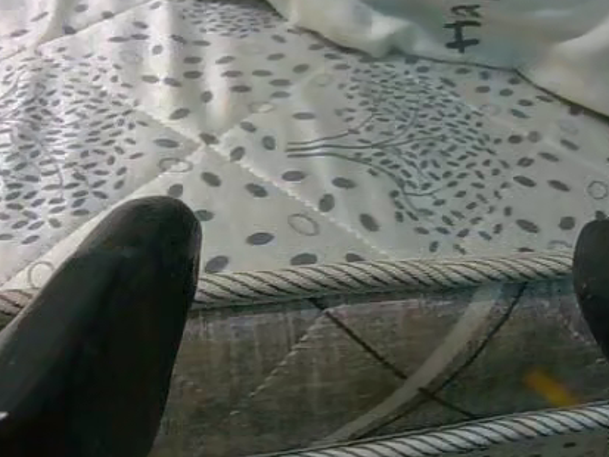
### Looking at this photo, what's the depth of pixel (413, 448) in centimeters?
22.2 centimeters

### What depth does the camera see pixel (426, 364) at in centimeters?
20.4 centimeters

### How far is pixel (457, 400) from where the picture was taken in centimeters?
21.7 centimeters

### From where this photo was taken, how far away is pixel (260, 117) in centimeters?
24.5 centimeters

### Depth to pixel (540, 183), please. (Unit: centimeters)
23.2 centimeters

